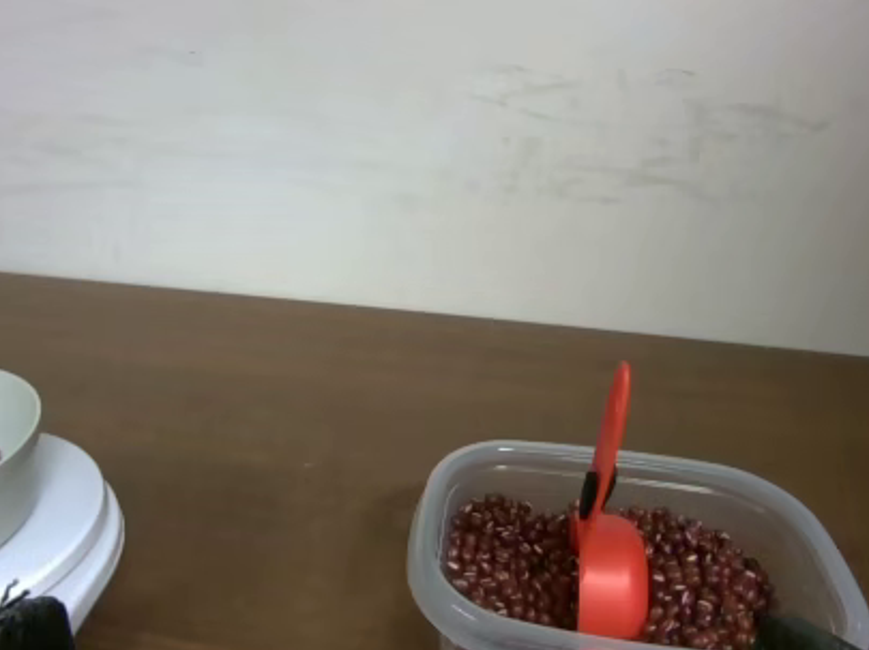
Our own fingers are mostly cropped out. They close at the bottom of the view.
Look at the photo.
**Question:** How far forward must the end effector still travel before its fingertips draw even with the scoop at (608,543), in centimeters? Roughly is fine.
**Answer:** 15 centimeters

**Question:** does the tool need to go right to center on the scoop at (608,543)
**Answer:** yes

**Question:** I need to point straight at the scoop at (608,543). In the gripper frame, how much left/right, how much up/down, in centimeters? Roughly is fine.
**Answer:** 7 centimeters right, 10 centimeters down

